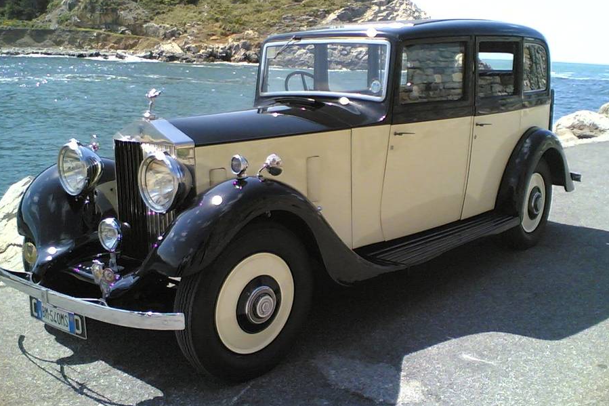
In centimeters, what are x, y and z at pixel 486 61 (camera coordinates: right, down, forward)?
(143, -112, 479)

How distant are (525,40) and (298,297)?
330cm

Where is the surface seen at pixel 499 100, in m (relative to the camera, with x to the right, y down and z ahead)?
(1.58, -0.83, 4.93)

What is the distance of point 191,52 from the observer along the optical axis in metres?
77.3

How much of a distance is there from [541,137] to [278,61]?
7.88ft

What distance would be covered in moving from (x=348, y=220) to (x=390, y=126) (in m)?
0.69

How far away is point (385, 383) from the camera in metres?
3.15

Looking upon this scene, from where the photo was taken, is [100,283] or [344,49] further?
[344,49]

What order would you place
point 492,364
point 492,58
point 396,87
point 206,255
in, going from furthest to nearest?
point 492,58 → point 396,87 → point 492,364 → point 206,255

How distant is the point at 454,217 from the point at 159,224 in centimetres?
241

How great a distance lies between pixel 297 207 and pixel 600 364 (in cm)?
192

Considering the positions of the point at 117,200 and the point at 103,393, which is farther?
the point at 117,200

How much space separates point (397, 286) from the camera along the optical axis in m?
4.57

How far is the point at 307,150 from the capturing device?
3.66m

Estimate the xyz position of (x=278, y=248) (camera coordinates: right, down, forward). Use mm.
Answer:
(-139, 239, 3197)

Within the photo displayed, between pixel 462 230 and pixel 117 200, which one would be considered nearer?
pixel 117 200

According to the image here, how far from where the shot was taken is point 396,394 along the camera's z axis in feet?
10.0

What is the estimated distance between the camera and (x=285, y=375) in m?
3.24

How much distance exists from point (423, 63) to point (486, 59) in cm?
81

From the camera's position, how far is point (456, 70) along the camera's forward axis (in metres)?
4.51

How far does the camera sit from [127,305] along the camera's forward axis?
124 inches

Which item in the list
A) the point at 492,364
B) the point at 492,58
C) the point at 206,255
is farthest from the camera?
the point at 492,58

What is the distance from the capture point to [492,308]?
4.18m
